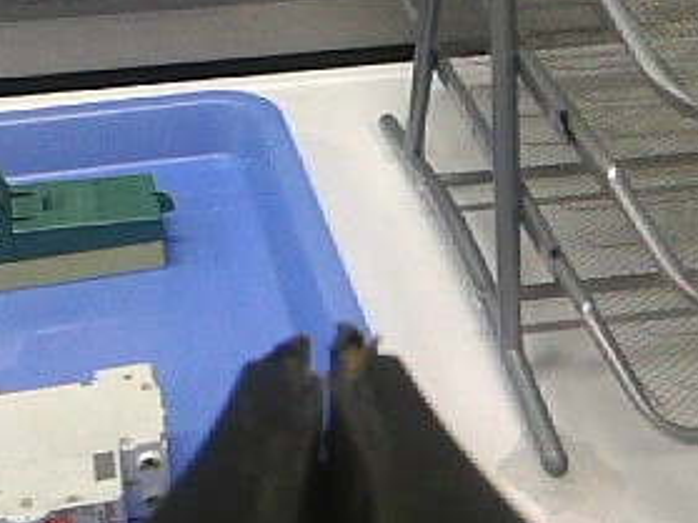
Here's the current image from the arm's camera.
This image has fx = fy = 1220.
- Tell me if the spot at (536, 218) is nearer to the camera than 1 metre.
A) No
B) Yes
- B)
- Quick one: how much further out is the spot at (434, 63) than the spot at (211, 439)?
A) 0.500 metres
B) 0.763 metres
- A)
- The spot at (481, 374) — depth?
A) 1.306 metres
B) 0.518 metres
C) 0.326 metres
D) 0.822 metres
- B)
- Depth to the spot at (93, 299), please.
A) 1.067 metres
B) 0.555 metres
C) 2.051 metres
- B)
